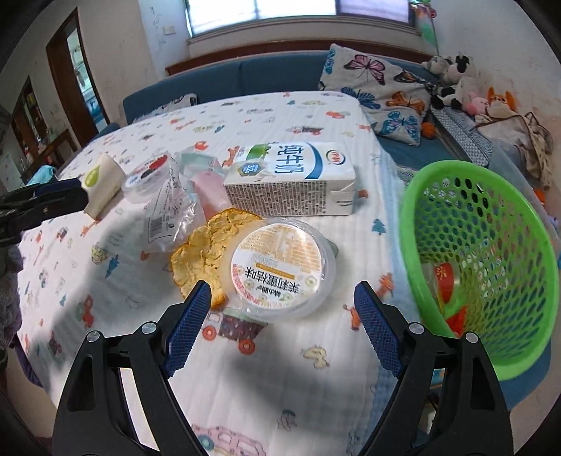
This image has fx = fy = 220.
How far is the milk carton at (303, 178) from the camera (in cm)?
17.5
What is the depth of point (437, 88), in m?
0.768
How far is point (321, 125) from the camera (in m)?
0.314
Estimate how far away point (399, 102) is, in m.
0.821
